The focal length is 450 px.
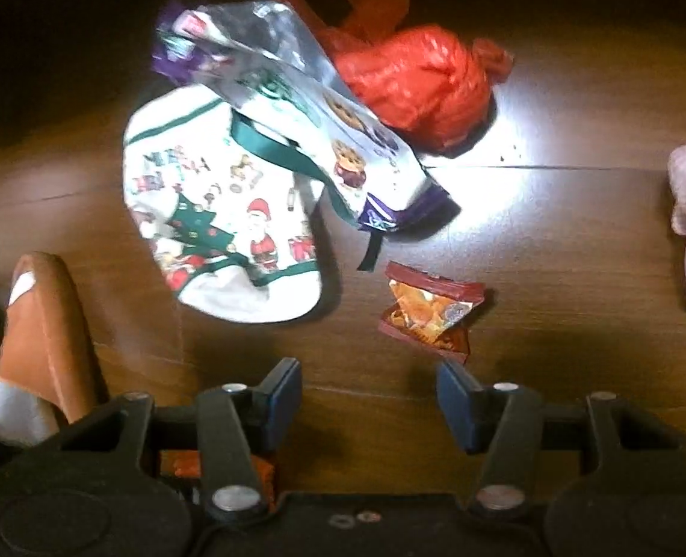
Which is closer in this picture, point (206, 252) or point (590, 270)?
point (590, 270)

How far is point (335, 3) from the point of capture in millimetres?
279

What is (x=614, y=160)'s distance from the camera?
223 millimetres

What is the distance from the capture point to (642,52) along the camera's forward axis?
0.677 ft

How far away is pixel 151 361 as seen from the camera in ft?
1.23

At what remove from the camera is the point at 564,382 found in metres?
0.24

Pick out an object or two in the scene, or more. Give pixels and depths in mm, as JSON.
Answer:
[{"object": "red plastic bag", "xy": [415, 80], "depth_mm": 210}, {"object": "white Christmas-print bag", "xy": [216, 210], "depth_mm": 308}, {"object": "small red snack wrapper", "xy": [431, 308], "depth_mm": 253}]

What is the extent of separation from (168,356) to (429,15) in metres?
0.34

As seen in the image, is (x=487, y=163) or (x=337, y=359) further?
(x=337, y=359)

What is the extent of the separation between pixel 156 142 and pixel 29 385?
24.9 centimetres

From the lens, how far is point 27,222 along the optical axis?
0.46 metres

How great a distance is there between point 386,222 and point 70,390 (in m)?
0.33

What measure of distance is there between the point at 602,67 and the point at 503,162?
9.2 cm

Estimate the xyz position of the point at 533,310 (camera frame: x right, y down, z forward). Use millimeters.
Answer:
(113, 19, 249)

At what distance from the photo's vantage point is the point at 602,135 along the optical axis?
0.22 meters

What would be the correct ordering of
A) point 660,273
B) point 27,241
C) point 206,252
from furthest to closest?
point 27,241 → point 206,252 → point 660,273

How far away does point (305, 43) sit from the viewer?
203 millimetres

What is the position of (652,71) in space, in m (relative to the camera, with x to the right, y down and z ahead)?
(0.189, -0.127, 0.206)
